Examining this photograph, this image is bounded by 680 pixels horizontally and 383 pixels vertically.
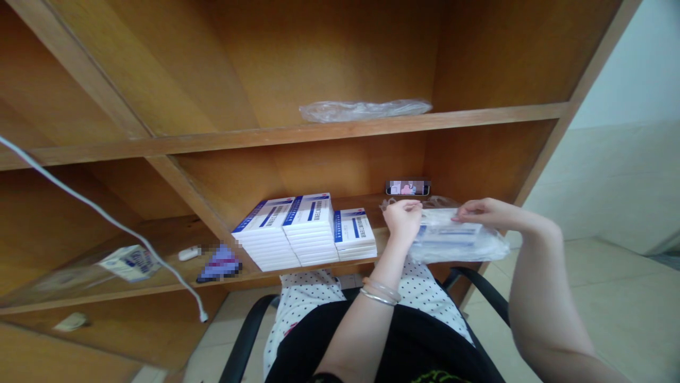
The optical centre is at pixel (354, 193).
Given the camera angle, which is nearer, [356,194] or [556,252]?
[556,252]

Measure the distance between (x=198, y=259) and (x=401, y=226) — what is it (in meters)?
0.482

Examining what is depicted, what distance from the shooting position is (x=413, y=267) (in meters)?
0.488

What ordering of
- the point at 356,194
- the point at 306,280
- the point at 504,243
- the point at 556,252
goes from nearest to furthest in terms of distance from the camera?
the point at 556,252 < the point at 504,243 < the point at 306,280 < the point at 356,194

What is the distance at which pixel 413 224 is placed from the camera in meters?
0.295

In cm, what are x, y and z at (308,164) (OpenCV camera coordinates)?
(-15.9, -13.3, 59.9)

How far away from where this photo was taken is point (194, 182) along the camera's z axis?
9.27 inches

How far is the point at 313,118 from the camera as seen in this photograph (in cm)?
31.0

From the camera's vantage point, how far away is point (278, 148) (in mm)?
554

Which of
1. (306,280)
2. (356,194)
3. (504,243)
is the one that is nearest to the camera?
(504,243)

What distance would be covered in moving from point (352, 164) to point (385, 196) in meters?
0.198

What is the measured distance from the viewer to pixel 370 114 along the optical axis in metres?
0.281

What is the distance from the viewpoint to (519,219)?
0.251 m

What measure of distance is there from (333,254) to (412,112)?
385mm

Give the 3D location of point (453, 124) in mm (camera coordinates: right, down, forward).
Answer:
(129, -119, 224)

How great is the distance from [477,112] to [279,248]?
1.354ft

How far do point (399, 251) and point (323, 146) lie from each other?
47.9 centimetres

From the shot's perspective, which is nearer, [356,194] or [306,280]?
[306,280]

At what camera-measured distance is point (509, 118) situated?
9.03 inches

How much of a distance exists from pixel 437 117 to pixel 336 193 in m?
0.506

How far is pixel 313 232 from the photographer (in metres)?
0.307

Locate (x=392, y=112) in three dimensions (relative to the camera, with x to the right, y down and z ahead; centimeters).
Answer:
(6.2, -17.7, 28.5)
